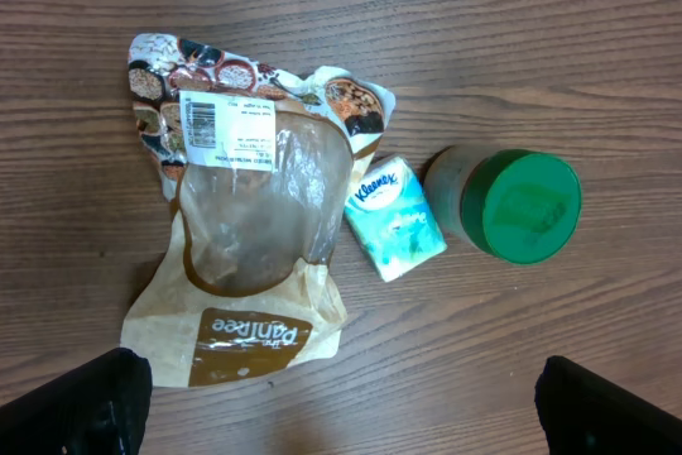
Could you tell me the width of the green-lidded jar @ 505,197? -> The green-lidded jar @ 505,197: about 2.4 in.
The green-lidded jar @ 505,197 or the small Kleenex pack @ 387,210 bigger? -> Larger one: the green-lidded jar.
distance from the green-lidded jar @ 505,197 to the small Kleenex pack @ 387,210? -> Approximately 3.0 in.
How wide must the gripper open to fit around the small Kleenex pack @ 387,210? -> I'd estimate 2.0 in.
Between the green-lidded jar @ 505,197 and the small Kleenex pack @ 387,210, what's closest to the camera? -> That would be the green-lidded jar.
